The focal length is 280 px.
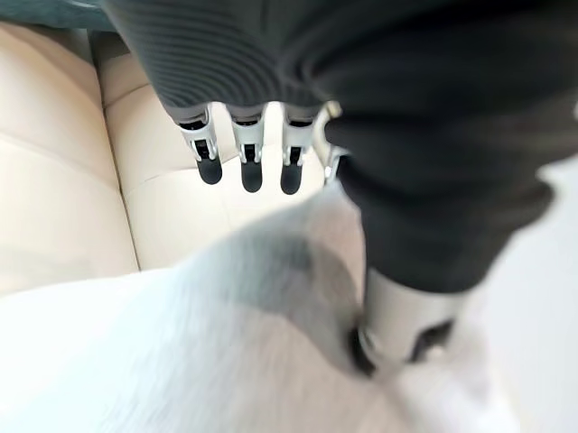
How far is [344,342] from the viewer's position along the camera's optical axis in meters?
0.10

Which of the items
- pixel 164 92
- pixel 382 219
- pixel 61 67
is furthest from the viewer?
pixel 61 67

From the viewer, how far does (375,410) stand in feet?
0.29

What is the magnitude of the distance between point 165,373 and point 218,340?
0.070ft

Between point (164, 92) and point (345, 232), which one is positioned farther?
point (345, 232)

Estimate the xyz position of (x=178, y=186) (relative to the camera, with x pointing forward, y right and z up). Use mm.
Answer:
(451, -184, 75)

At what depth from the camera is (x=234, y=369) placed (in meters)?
0.10

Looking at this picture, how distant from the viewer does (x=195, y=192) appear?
450mm

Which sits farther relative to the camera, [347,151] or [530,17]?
[347,151]

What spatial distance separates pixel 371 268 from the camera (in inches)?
3.11

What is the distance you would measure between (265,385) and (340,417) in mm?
26

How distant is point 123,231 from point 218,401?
420mm

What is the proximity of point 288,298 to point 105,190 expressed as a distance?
0.45 m

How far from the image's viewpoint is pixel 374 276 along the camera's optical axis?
0.258 feet

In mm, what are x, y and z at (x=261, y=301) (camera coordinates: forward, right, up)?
(108, -12, -26)

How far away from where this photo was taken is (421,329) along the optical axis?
3.24 inches

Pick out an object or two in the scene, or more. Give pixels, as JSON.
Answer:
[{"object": "cushion", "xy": [181, 342]}]

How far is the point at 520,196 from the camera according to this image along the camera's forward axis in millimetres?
56
